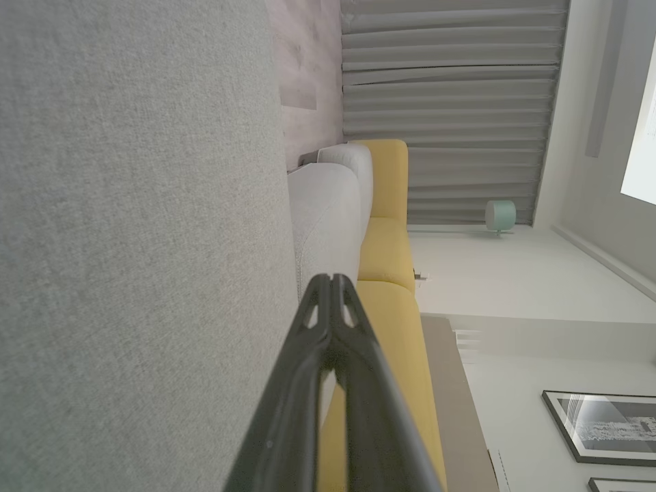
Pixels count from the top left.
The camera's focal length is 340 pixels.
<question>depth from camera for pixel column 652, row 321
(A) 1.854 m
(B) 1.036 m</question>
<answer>A</answer>
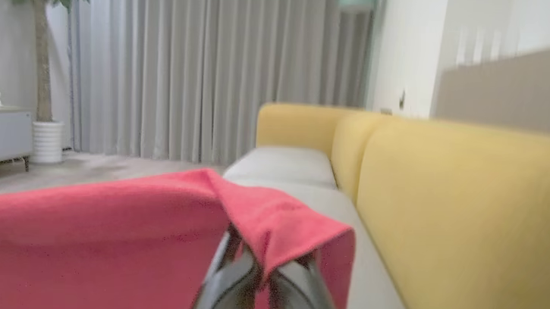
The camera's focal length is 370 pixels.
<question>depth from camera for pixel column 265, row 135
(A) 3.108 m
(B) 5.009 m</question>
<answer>A</answer>
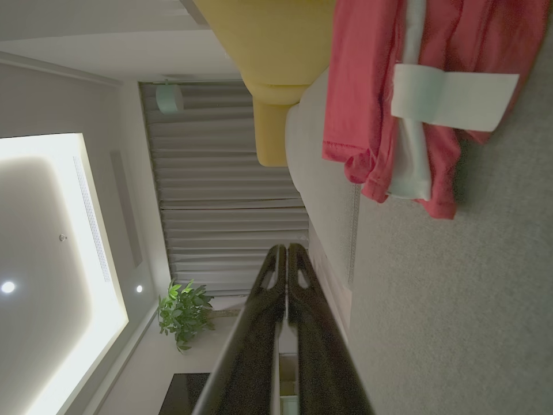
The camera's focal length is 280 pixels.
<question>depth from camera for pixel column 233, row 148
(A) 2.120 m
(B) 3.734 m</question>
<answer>B</answer>
